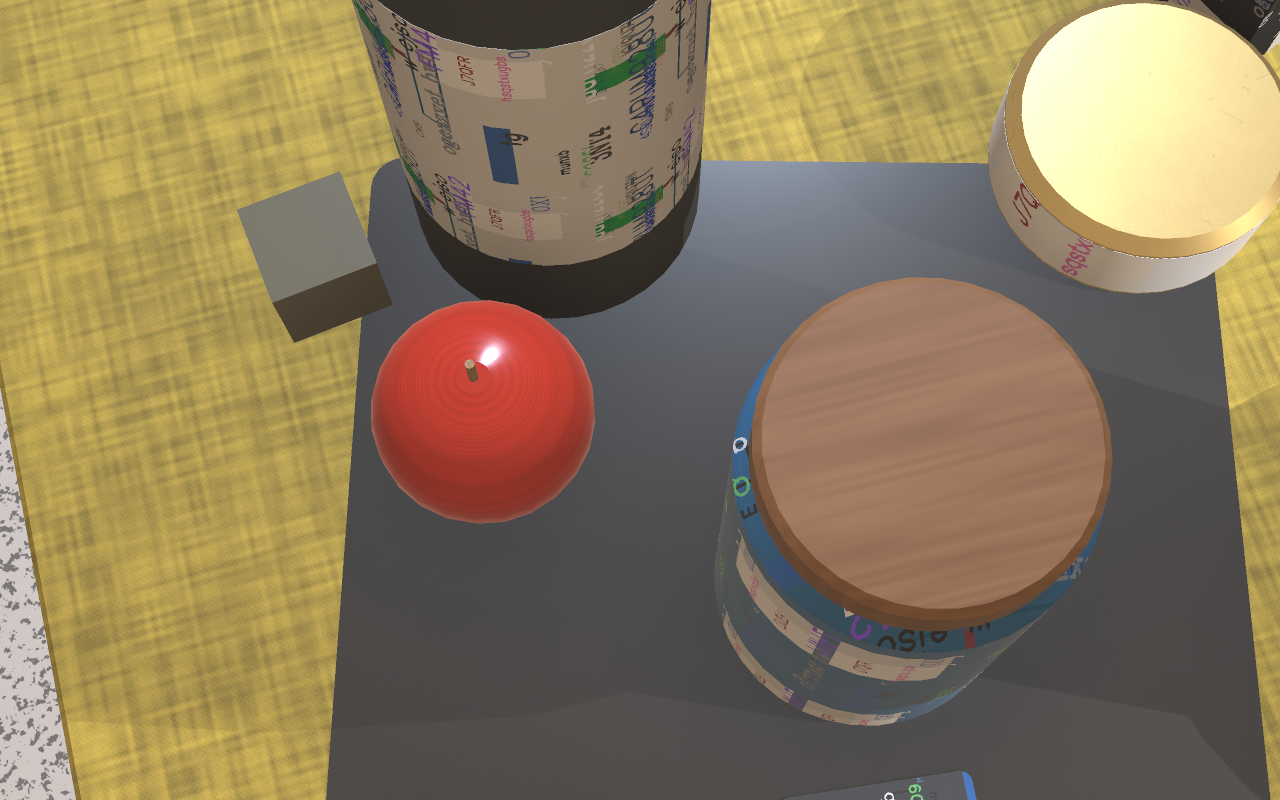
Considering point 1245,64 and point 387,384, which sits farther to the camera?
point 1245,64

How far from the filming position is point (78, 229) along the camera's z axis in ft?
1.700

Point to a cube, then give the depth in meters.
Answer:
(314, 257), 0.480 meters

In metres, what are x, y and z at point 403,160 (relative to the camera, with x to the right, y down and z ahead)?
(-0.065, -0.065, 0.459)

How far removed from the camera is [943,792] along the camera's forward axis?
46.0 cm

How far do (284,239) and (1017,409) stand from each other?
0.226 m

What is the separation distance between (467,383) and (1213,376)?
0.224m

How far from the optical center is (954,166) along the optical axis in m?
0.523

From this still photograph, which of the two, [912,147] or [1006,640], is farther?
[912,147]

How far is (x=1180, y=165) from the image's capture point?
1.588 ft

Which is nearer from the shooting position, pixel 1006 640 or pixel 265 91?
pixel 1006 640

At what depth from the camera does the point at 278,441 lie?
49.5 cm

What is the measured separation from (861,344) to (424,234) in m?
0.194

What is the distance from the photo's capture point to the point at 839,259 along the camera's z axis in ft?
1.684

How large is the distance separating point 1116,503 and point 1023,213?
89mm

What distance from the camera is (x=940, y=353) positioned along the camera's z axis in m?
0.360

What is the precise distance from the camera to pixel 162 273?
1.684ft

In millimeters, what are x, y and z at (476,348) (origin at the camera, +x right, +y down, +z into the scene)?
(-43, -14, 444)
